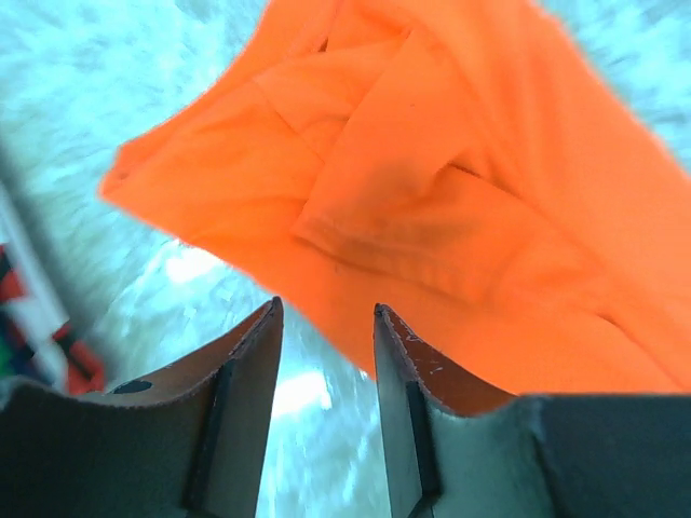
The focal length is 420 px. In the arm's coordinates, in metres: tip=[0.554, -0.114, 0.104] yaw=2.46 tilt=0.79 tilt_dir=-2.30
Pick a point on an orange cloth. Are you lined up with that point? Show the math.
Orange cloth: pixel (428, 159)
Where the gripper would land if lowered straight down: (327, 280)
Error right in the image: about 0.051 m
Error up in the image: about 0.064 m
Image right, in the arm's axes = (cos(yaw), sin(yaw)) = (cos(2.46), sin(2.46)) = (-0.777, 0.630)
Image up, in the arm's axes = (-sin(yaw), cos(yaw)) = (-0.630, -0.777)
Move = error right * image right + error up * image up = 0.051 * (-0.777, 0.630) + 0.064 * (-0.630, -0.777) = (-0.080, -0.018) m
Goal = tip + move = (0.554, -0.114) + (-0.080, -0.018) = (0.474, -0.132) m
Distance to move = sqrt((-0.080)^2 + (-0.018)^2) = 0.082 m
Lined up (within 0.02 m)? 0.082 >= 0.02, so no
